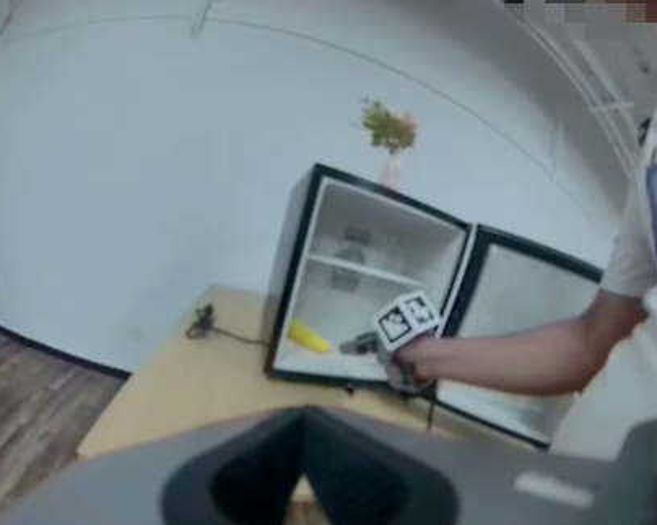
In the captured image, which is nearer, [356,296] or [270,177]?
[356,296]

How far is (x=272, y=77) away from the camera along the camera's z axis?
1058 mm

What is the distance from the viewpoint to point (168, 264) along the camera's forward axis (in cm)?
105.8

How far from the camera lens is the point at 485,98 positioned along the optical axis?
1392mm

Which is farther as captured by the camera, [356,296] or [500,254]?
[356,296]

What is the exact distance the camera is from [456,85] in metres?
1.321

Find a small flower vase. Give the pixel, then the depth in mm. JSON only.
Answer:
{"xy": [387, 138], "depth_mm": 668}

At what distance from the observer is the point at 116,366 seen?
3.436ft

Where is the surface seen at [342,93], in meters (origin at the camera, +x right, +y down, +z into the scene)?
(0.089, -0.875, 1.157)

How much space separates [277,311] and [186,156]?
98.6 centimetres

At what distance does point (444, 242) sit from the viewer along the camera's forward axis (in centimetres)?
61.6

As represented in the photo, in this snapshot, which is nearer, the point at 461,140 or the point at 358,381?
the point at 358,381

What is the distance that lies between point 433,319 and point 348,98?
1222 millimetres

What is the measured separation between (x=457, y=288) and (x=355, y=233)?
312 millimetres

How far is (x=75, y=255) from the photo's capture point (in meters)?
0.912

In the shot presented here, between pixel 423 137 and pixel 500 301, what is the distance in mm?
1134

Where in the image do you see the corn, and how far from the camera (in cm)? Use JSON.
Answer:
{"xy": [308, 340], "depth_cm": 61.1}

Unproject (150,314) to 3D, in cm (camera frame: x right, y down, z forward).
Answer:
(-93.2, 26.3, 106.9)

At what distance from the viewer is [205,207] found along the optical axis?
42.11 inches
